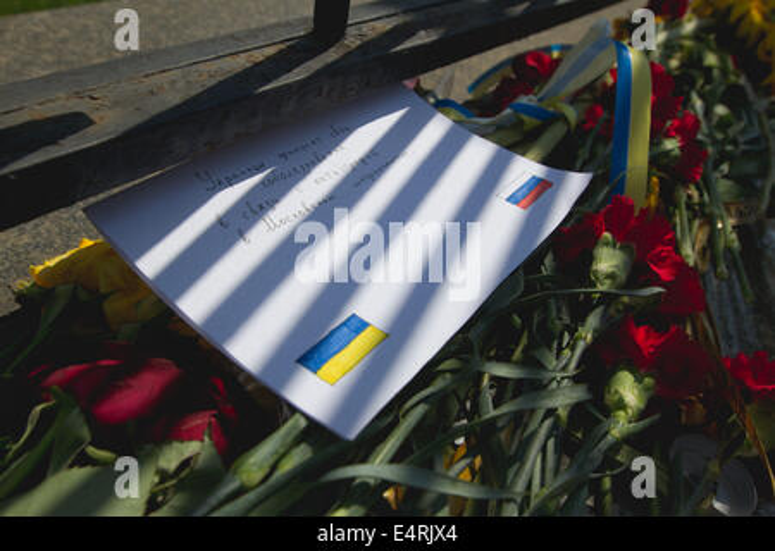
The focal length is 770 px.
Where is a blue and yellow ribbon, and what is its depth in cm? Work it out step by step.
Location: (576, 80)
Endpoints: (495, 66), (650, 128)
Size in pixels = √((650 − 495)² + (128 − 66)²) = 167 px
True size ≈ 11.3 cm
Depth = focal length × true size ÷ size in pixels = 770 × 11.3 ÷ 167 = 52.1 cm
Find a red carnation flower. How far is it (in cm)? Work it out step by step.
Location: (646, 252)
Endpoints: (584, 217), (703, 293)
Size in pixels = √((703 − 584)² + (293 − 217)²) = 141 px
True size ≈ 8.1 cm
Depth = focal length × true size ÷ size in pixels = 770 × 8.1 ÷ 141 = 44.2 cm
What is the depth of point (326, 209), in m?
0.440
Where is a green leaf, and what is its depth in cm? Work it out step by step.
Location: (419, 481)
Endpoints: (322, 476), (519, 495)
Size in pixels = √((519 − 322)² + (495 − 476)²) = 198 px
True size ≈ 8.6 cm
Depth = focal length × true size ÷ size in pixels = 770 × 8.6 ÷ 198 = 33.4 cm
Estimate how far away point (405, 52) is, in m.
0.518
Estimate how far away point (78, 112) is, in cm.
39.2
